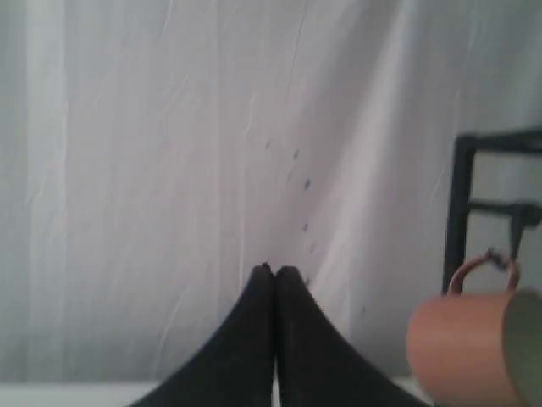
### how far ahead along the gripper direction is the pink mug at [470, 352]
Tell me briefly.
14.7 cm ahead.

### What side-to-side motion aligns the claw with the pink mug at [470, 352]? Tell me briefly.
Just about 14.7 cm right.

### how far up or down should you move the gripper, in its own frame, to line up on the pink mug at [470, 352]? Tell me briefly.
15.3 cm down in the tool frame.

